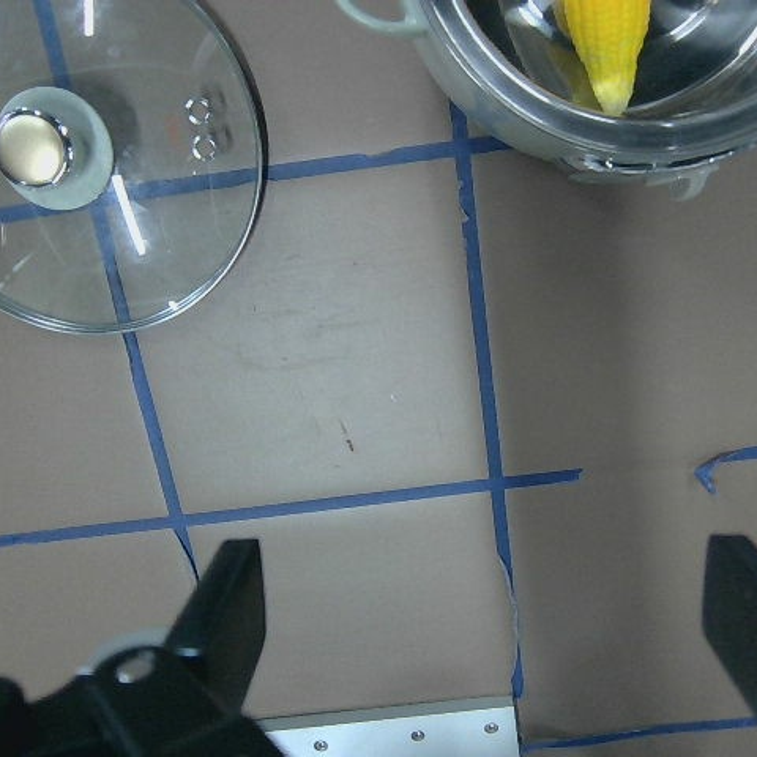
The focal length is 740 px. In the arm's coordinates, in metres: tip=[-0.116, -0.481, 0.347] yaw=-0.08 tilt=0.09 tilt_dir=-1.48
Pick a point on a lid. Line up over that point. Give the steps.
Lid: pixel (85, 235)
Going straight down, the gripper lands at: (449, 283)
Error right in the image ≈ -0.239 m
Error up in the image ≈ 0.037 m
Image right, in the arm's axes = (cos(yaw), sin(yaw)) = (cos(-0.08), sin(-0.08)) = (0.997, -0.080)
Image up, in the arm's axes = (-sin(yaw), cos(yaw)) = (0.080, 0.997)
Move = error right * image right + error up * image up = -0.239 * (0.997, -0.080) + 0.037 * (0.080, 0.997) = (-0.235, 0.056) m
Target = tip + move = (-0.116, -0.481) + (-0.235, 0.056) = (-0.351, -0.425) m
Length of the move = sqrt((-0.235)^2 + 0.056^2) = 0.242 m
Lined up before the move (within 0.02 m)? 0.242 >= 0.02, so no
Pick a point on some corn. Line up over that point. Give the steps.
Corn: pixel (604, 40)
Going straight down, the gripper lands at: (449, 283)
Error right in the image ≈ 0.080 m
Error up in the image ≈ 0.137 m
Image right, in the arm's axes = (cos(yaw), sin(yaw)) = (cos(-0.08), sin(-0.08)) = (0.997, -0.080)
Image up, in the arm's axes = (-sin(yaw), cos(yaw)) = (0.080, 0.997)
Move = error right * image right + error up * image up = 0.080 * (0.997, -0.080) + 0.137 * (0.080, 0.997) = (0.091, 0.130) m
Target = tip + move = (-0.116, -0.481) + (0.091, 0.130) = (-0.025, -0.351) m
Length of the move = sqrt(0.091^2 + 0.130^2) = 0.159 m
Lined up before the move (within 0.02 m)? 0.159 >= 0.02, so no
